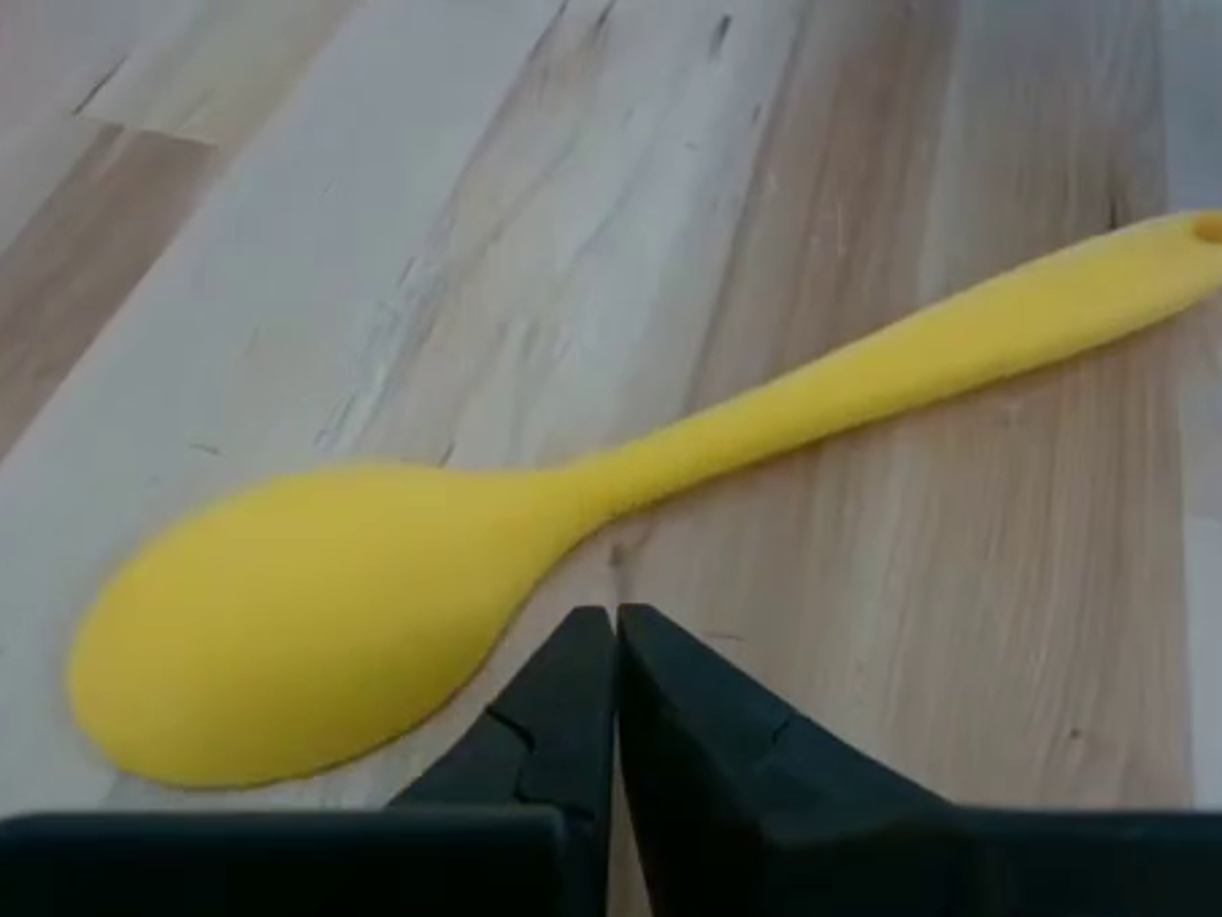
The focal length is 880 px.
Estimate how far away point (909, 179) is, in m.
0.17
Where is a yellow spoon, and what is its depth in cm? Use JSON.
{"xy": [304, 615], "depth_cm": 11.3}
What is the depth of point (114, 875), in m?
0.04
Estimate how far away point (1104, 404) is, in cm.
14.2
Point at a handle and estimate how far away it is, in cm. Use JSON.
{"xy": [1139, 271], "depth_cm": 14.2}
